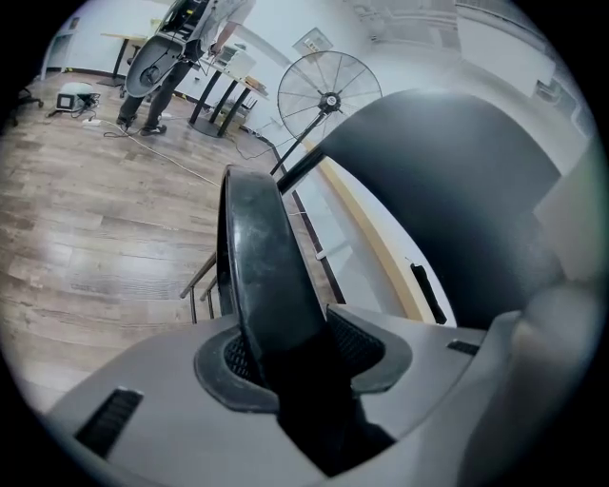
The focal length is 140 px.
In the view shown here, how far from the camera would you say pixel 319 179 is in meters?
0.423

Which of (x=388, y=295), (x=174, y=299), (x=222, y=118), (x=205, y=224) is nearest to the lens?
(x=388, y=295)

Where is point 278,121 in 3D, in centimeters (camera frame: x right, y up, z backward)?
(-48.5, 237.9, -238.4)

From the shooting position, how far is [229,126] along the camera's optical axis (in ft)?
6.107

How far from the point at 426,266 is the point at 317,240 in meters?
1.123

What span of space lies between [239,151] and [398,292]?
7.262 feet

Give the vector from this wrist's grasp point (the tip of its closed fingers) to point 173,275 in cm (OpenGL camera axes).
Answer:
(-64.1, -12.3, -44.7)

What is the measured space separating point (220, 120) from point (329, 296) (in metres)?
2.908

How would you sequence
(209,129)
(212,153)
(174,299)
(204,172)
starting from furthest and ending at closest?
(209,129) > (212,153) > (204,172) > (174,299)

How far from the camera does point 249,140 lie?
7.199ft

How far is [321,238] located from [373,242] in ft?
4.456

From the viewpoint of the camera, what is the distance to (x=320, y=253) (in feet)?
5.174

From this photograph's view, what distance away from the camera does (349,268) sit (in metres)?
1.352

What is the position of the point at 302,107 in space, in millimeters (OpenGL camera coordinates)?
(-4, 1031, -880)

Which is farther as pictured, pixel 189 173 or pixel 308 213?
pixel 308 213

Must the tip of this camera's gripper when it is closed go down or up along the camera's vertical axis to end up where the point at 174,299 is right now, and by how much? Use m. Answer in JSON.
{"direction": "down", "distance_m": 0.223}

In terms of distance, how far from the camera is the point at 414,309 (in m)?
0.212

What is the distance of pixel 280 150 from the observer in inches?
99.58

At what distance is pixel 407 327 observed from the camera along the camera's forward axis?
0.205 ft

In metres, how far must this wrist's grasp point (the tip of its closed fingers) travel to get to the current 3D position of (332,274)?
1.417

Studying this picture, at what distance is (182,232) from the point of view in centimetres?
69.7

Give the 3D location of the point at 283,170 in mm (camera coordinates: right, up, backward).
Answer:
(-333, 1180, -2306)

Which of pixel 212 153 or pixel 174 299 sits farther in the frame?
pixel 212 153

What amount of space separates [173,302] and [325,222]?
1511mm

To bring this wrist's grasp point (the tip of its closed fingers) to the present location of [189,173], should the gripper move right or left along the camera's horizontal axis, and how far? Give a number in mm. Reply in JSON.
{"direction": "left", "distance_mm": 924}

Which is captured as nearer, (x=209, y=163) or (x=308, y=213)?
(x=209, y=163)

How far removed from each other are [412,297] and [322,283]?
1211 millimetres
